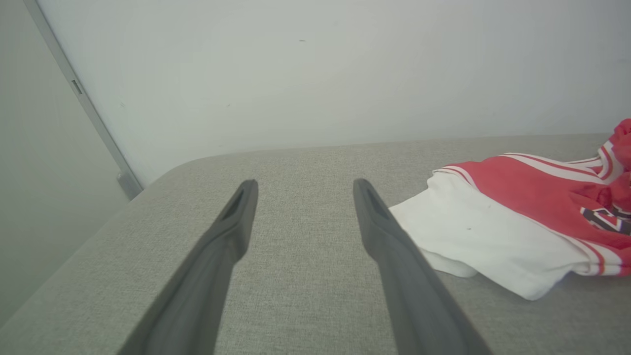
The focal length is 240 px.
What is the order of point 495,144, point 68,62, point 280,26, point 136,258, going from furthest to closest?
point 68,62 > point 280,26 > point 495,144 > point 136,258

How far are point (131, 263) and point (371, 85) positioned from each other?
51.7 centimetres

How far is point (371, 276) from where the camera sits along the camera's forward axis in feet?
0.637

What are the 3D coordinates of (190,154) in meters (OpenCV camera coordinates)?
(-0.362, -0.048, 0.701)

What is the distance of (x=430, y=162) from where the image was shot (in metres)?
0.326

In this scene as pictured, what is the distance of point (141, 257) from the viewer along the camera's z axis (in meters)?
0.255

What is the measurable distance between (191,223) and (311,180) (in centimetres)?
15.7

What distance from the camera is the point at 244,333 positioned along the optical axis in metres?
0.173

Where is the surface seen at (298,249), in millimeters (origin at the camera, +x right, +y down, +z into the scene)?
(-14, 74, 228)

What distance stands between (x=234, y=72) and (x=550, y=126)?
73.9cm

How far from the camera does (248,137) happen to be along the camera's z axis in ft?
2.115

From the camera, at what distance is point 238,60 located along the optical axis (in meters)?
0.540

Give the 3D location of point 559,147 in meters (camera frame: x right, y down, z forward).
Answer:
(0.343, -0.033, 0.318)

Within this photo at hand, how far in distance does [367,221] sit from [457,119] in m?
0.575

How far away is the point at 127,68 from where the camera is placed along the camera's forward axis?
57.9 cm

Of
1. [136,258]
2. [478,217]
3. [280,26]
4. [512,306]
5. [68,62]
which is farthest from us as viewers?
[68,62]

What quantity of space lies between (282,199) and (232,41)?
41.4cm

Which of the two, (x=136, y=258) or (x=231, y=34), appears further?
(x=231, y=34)

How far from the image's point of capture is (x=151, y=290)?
0.217 m

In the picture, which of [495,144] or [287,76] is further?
[287,76]

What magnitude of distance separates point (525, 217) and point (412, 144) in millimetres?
223

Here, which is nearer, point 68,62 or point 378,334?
point 378,334

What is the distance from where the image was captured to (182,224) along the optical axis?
290mm
